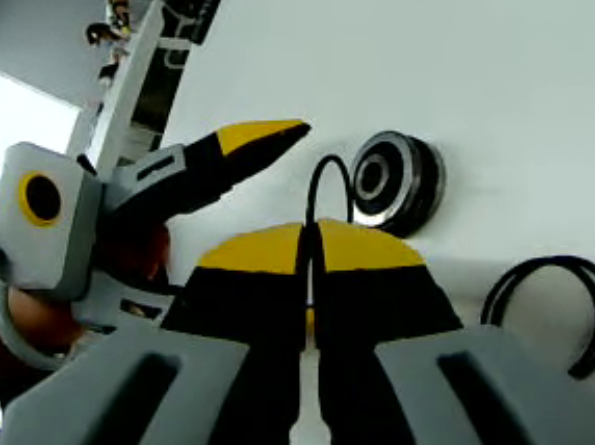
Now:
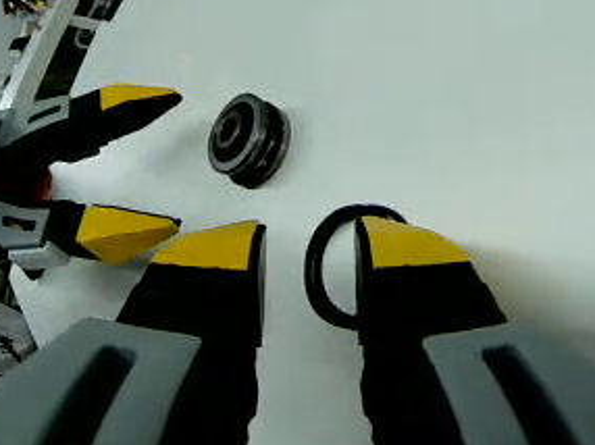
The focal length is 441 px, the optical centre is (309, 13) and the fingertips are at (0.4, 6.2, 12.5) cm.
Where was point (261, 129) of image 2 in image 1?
[415, 173]
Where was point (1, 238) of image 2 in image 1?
[120, 323]
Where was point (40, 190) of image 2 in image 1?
[158, 247]
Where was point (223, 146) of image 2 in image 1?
[368, 197]
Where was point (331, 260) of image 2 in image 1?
[514, 318]
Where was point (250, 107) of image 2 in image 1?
[395, 147]
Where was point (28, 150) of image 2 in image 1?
[140, 208]
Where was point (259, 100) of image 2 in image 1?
[404, 138]
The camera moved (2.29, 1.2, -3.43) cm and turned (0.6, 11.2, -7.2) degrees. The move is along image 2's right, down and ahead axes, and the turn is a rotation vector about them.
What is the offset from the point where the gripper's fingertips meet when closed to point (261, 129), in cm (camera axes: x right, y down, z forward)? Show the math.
In image 1: (415, 173)
Lens distortion: too large to triangulate
Depth ≈ 19.0 cm
Right of the camera = (x - centre x) · depth / focal length = (261 - 309) · 19.0 / 441 = -2.1 cm
Down from the camera = (y - centre y) · depth / focal length = (129 - 13) · 19.0 / 441 = 5.0 cm
From the fingertips = (right, down, depth) - fingertips = (-2.1, 5.0, 19.0) - (0.4, 6.2, 12.5) = (-2.5, -1.2, 6.5) cm
Would closing now pinch that exact spot? no
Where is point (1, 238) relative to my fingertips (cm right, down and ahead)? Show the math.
In image 1: (120, 323)
Lens distortion: too large to triangulate
Depth ≈ 16.4 cm
Right of the camera ≈ -16.0 cm
Down from the camera ≈ 11.6 cm
From the fingertips = (right, down, depth) - fingertips = (-16.0, 11.6, 16.4) - (0.4, 6.2, 12.5) = (-16.4, 5.4, 3.9) cm
Would closing now pinch that exact spot? no
